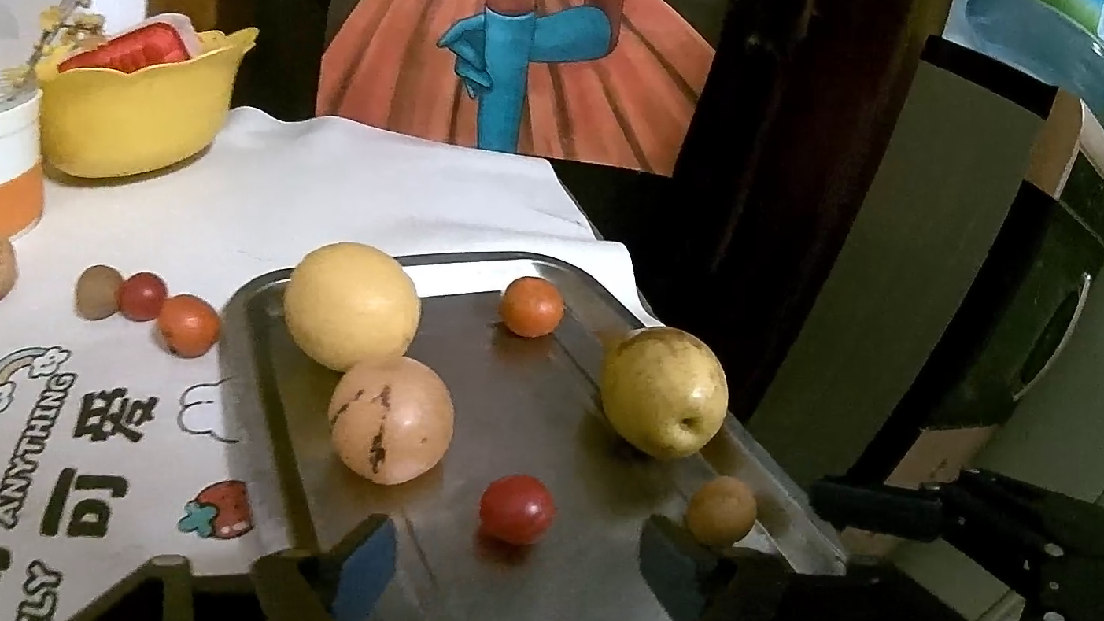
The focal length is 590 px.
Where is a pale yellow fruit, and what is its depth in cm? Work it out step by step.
Pixel: (352, 305)
Opposite edges: (286, 323), (413, 285)
Span in the image = sqrt((413 - 286)^2 + (323 - 285)^2) = 133 px
Actual span ≈ 5.5 cm
Distance = focal length * actual span / span in the image = 590 * 5.5 / 133 = 24.4 cm
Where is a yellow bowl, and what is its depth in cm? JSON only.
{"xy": [108, 124], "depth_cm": 30.3}
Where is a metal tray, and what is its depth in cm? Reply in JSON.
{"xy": [566, 611], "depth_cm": 18.3}
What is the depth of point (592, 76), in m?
0.793
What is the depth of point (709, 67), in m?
0.820
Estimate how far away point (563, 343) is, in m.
0.301
